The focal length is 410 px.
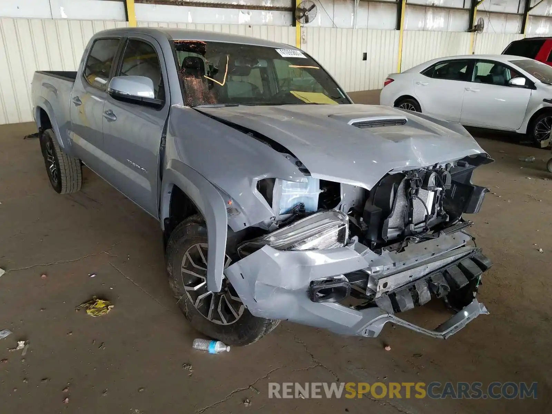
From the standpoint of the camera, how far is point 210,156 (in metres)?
2.08

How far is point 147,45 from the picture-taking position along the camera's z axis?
9.39 ft

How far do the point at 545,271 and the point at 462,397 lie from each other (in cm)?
172

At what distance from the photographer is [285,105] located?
2.75m

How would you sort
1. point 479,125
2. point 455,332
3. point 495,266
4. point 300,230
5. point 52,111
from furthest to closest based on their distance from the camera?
point 479,125, point 52,111, point 495,266, point 455,332, point 300,230

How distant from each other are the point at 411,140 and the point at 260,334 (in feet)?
4.12

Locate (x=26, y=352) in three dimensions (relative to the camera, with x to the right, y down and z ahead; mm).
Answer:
(-1386, 811, 2275)

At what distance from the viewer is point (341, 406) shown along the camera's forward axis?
201 cm

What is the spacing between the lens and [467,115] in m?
7.25

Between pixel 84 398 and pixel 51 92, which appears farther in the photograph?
pixel 51 92

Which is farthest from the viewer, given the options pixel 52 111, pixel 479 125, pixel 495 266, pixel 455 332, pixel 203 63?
pixel 479 125

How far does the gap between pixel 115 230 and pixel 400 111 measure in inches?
106

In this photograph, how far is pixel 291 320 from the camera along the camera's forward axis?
1937 millimetres

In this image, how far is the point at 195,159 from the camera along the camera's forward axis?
214 centimetres

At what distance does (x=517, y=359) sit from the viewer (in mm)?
2330

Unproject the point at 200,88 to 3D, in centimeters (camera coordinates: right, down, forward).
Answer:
(-48, -76, 262)

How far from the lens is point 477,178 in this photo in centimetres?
554

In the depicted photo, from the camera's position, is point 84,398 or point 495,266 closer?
point 84,398

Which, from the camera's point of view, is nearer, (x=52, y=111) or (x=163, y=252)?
(x=163, y=252)

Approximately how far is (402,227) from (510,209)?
2978 millimetres

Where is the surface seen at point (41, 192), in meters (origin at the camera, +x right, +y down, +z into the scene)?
(-2.73, -0.17, 4.77)

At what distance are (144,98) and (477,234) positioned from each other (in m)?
3.15

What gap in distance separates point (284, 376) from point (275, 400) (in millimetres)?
156
